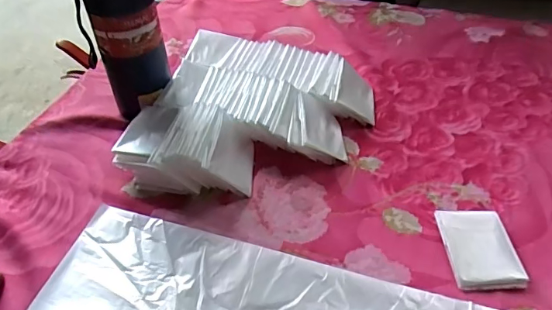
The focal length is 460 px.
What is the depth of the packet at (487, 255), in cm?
45.2
